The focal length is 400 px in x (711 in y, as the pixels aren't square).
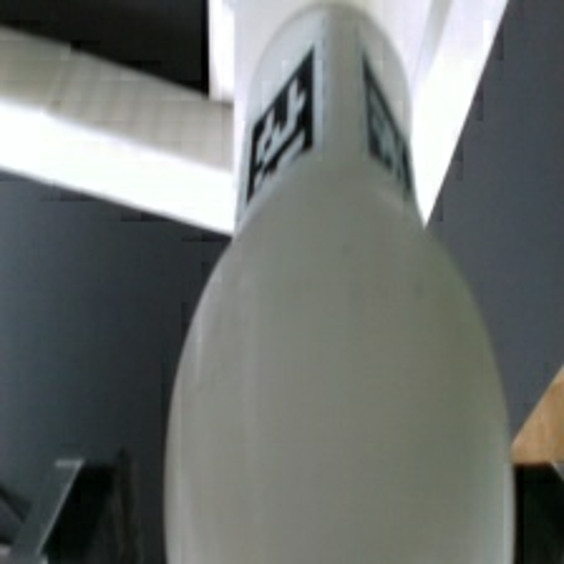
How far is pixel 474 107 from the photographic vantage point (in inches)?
7.72

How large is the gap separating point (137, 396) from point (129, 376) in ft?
0.046

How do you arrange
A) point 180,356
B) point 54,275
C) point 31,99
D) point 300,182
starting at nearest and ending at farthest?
1. point 300,182
2. point 31,99
3. point 54,275
4. point 180,356

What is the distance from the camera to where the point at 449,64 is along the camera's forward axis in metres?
0.155

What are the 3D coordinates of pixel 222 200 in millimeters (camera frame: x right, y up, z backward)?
(-29, 20, -180)

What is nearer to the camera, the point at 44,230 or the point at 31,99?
the point at 31,99

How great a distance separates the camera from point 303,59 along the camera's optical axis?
0.090 metres

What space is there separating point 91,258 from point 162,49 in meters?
0.095

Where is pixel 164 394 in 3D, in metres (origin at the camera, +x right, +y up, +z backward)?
(-0.089, -0.048, -0.291)

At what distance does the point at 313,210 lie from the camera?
63 mm

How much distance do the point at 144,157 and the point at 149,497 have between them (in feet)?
0.774

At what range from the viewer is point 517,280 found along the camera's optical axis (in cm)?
24.5

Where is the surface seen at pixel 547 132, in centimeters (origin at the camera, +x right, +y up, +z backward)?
(13.3, 4.1, -20.2)

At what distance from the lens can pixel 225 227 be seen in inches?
7.32

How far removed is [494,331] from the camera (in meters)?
0.264

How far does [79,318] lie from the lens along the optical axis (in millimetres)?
257

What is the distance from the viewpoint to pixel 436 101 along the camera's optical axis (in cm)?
16.2

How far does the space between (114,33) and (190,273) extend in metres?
0.088

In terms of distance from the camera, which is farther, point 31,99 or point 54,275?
point 54,275

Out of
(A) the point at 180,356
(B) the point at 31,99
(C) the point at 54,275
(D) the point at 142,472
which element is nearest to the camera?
(B) the point at 31,99

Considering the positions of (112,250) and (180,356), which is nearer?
(112,250)

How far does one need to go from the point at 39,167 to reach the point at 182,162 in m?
0.062

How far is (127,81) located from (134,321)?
105 millimetres
